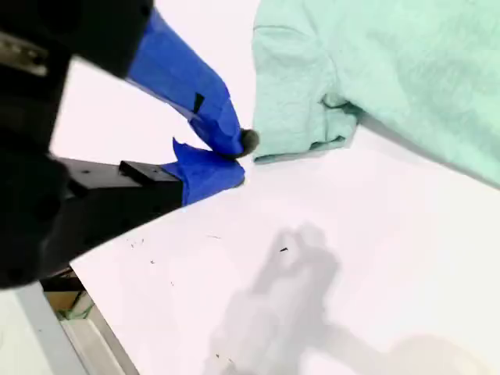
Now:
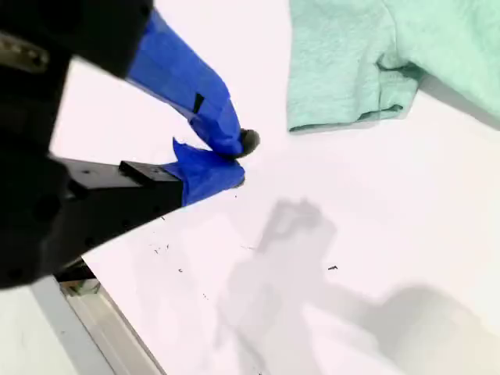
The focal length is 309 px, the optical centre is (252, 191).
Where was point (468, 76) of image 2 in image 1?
[392, 112]
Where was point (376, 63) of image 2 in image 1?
[321, 102]
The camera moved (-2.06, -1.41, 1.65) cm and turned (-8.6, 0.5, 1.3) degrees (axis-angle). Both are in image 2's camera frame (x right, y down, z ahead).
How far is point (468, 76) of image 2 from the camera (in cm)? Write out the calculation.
In image 1: (392, 112)
Lens distortion: small
Without the rotation = (392, 112) rotated by (8.6, -0.5, -1.3) degrees = (394, 57)
Shift in x = 394 - 468 = -74 px
Pixels from centre = 394 - 252 = 142 px
Depth = (focal length · move right - pixels from centre · move ahead) / shift = (309 · (-2.06) - 142 · 1.65) / (-74) = (-636.54 - 234.3) / (-74) = -870.84 / (-74) = 11.8 cm
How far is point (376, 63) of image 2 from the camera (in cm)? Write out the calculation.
In image 1: (321, 102)
Lens distortion: small
Without the rotation = (321, 102) rotated by (8.6, -0.5, -1.3) degrees = (319, 48)
Shift in x = 319 - 376 = -57 px
Pixels from centre = 319 - 252 = 67 px
Depth = (focal length · move right - pixels from centre · move ahead) / shift = (309 · (-2.06) - 67 · 1.65) / (-57) = (-636.54 - 110.55) / (-57) = -747.09 / (-57) = 13.1 cm
